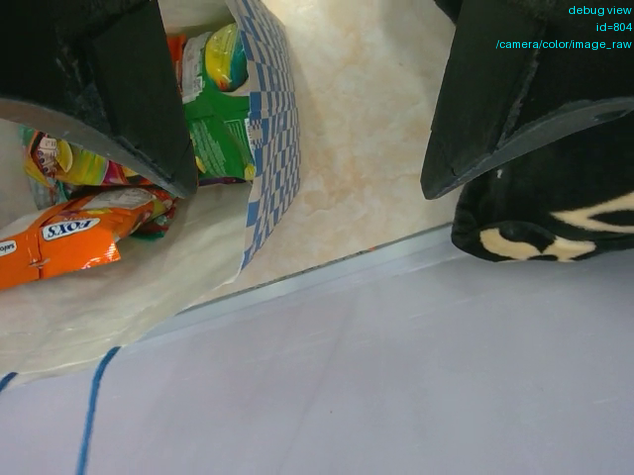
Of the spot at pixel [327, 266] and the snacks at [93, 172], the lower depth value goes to the snacks at [93, 172].
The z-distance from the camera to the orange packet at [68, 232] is 27 cm.
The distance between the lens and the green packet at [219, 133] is 30 cm.
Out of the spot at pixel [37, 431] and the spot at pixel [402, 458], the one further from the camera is the spot at pixel [37, 431].
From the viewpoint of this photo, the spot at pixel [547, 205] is 30 cm away.
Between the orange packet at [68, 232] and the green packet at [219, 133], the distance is 13 cm.
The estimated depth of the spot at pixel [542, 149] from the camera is 29 cm.
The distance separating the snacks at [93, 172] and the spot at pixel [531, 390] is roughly 37 cm.
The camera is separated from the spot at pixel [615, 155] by 27 cm.
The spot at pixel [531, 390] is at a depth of 27 cm.
